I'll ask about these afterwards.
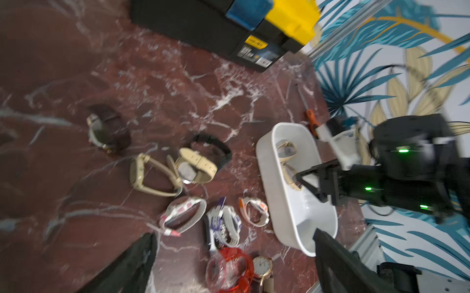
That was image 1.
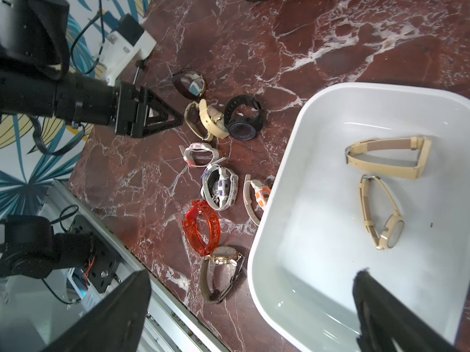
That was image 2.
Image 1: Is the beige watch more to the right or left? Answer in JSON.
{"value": "left"}
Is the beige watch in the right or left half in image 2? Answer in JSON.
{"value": "right"}
